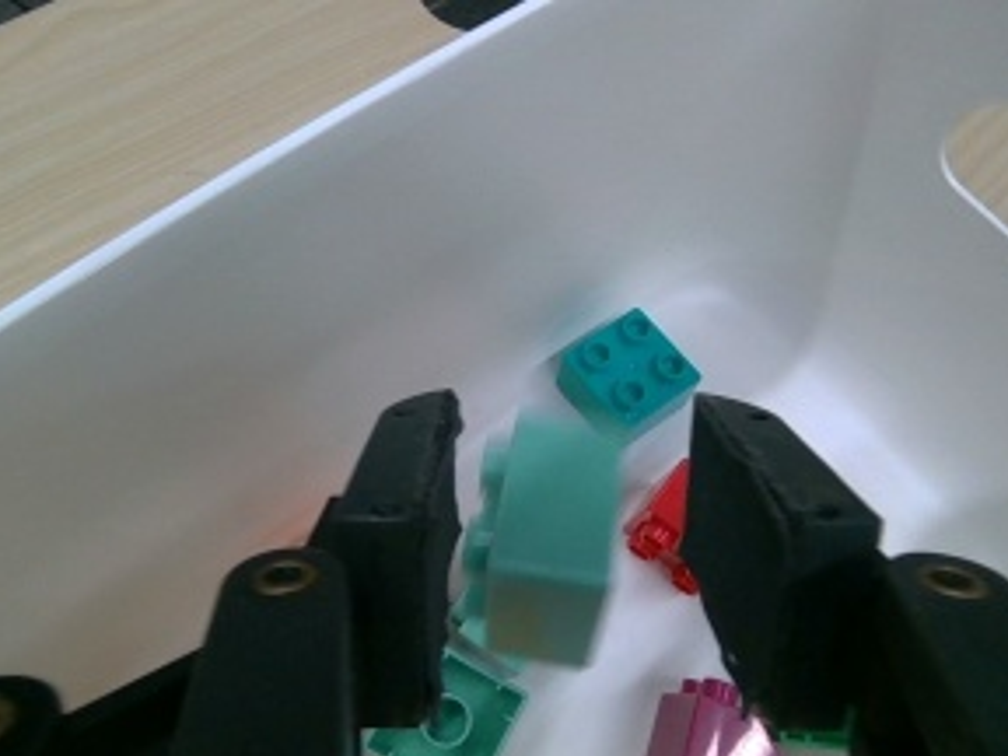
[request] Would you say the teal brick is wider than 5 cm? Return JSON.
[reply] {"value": false}
